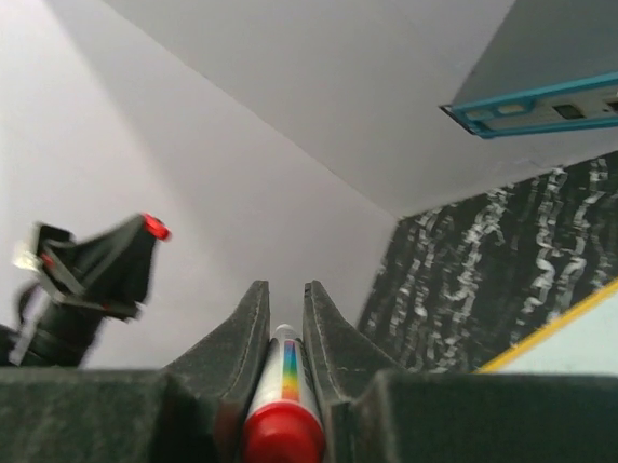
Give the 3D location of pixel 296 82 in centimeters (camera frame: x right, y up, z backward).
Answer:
(-2.2, 26.0, -81.6)

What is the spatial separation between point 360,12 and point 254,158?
0.378 meters

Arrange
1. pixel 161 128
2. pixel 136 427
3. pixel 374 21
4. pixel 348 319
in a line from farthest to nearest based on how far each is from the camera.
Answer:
1. pixel 348 319
2. pixel 161 128
3. pixel 374 21
4. pixel 136 427

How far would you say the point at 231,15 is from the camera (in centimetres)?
74.4

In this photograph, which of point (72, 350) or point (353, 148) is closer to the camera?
point (72, 350)

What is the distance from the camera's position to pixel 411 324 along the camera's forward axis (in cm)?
78.5

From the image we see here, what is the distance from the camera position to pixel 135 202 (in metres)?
0.814

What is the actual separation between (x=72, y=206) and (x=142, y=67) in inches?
11.54

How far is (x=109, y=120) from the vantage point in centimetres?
81.7

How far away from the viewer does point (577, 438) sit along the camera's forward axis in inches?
1.27

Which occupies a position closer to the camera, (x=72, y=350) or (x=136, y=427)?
(x=136, y=427)

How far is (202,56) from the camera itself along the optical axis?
2.835ft

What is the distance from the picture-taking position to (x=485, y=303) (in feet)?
2.213

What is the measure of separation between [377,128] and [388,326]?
0.350 metres

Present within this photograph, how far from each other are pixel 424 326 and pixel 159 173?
1.744 ft

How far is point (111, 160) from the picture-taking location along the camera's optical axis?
2.648 ft

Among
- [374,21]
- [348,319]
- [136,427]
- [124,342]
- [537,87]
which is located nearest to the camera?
[136,427]

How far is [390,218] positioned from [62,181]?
65.9 centimetres

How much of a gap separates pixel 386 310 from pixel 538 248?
0.307 meters

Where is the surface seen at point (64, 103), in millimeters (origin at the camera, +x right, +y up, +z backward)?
(-421, 221, -787)

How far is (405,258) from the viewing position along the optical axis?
0.919m

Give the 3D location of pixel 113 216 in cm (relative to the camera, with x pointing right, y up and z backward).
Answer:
(-33.6, 2.6, -79.4)

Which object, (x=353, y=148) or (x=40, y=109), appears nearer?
(x=40, y=109)
